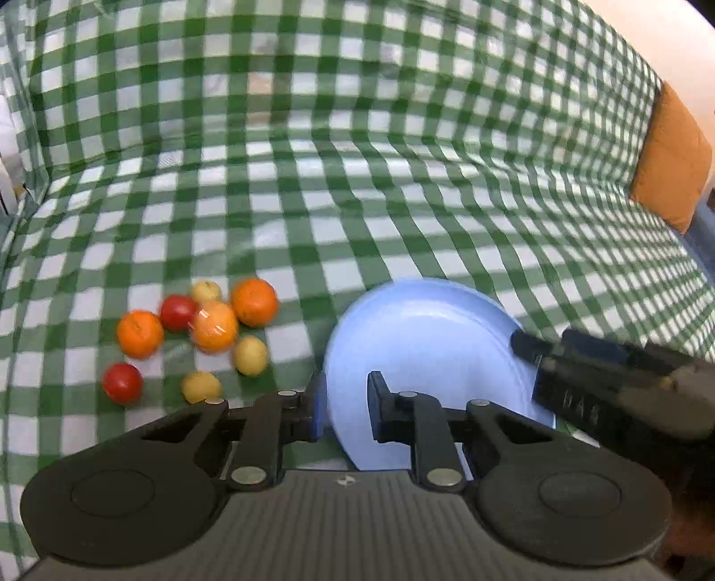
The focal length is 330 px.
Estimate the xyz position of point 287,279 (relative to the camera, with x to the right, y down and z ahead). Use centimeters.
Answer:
(-5.5, -1.7, 29.2)

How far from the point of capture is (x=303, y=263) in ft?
1.00

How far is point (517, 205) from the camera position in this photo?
448mm

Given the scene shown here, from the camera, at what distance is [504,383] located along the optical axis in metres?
0.26

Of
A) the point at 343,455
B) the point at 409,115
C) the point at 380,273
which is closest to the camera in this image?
the point at 343,455

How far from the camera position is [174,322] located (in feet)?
0.76

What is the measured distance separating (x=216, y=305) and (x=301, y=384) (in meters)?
0.09

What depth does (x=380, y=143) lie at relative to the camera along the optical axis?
46.6cm

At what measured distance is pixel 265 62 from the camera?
13.88 inches

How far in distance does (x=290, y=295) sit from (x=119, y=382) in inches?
6.22

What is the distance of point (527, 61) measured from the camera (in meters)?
0.40

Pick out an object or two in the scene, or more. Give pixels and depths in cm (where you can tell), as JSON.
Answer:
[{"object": "red tomato", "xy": [122, 382], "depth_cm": 18.6}, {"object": "pale orange", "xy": [215, 326], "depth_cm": 22.7}, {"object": "orange cushion", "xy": [670, 156]}, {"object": "plate", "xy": [429, 358], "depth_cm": 26.6}, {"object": "deeper orange", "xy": [254, 301], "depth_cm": 24.7}, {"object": "checked cloth", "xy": [358, 178], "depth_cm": 39.8}]

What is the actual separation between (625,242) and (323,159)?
60.3 cm

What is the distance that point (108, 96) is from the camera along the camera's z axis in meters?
0.30

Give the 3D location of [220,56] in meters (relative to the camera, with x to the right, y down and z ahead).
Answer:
(-0.169, -0.317, 0.327)

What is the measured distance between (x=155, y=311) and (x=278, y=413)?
214 millimetres

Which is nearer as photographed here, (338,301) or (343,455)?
(343,455)
